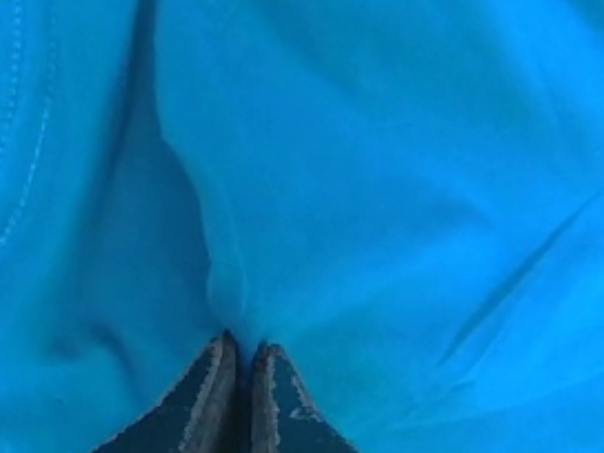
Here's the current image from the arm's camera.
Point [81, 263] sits 19.6 centimetres from the camera.
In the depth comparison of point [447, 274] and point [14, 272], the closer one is point [14, 272].
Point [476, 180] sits 21.7 centimetres from the camera.
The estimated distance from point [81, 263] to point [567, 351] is 13.2 centimetres.
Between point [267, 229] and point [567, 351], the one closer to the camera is point [267, 229].
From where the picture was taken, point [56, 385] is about 20.2 centimetres away.
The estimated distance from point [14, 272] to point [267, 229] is 5.8 centimetres.
